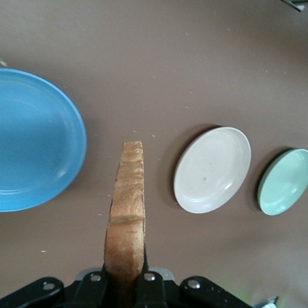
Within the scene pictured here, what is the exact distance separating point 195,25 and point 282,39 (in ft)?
0.719

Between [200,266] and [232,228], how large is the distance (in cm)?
13.5

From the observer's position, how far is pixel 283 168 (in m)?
0.711

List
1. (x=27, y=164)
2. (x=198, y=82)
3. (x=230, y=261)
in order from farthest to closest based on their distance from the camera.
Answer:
(x=230, y=261)
(x=198, y=82)
(x=27, y=164)

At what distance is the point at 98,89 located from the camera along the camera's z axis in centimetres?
39.2

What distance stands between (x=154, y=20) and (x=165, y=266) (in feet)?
1.751

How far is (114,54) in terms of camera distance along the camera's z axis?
1.258 ft

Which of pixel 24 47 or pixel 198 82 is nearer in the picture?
pixel 24 47

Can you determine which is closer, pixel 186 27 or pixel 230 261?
pixel 186 27

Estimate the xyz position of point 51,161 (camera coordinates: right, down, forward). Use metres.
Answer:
(-0.154, 0.012, 0.389)

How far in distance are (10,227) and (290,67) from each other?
2.062 ft

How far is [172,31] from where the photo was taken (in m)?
0.414

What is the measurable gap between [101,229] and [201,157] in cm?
24.5

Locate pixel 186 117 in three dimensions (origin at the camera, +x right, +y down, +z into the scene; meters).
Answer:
(0.060, -0.068, 0.495)

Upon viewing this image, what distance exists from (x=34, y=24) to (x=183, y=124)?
0.949 ft

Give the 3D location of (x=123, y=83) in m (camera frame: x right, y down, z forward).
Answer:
(-0.047, -0.109, 0.408)

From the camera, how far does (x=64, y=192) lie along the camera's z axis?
43.1cm

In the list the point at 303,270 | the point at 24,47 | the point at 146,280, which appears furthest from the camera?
the point at 303,270

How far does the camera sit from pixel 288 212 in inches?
33.11

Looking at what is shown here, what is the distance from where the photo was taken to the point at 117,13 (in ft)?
1.195

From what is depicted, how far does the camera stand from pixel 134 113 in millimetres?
438

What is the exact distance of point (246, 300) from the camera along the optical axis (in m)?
0.950

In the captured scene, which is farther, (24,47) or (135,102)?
(135,102)
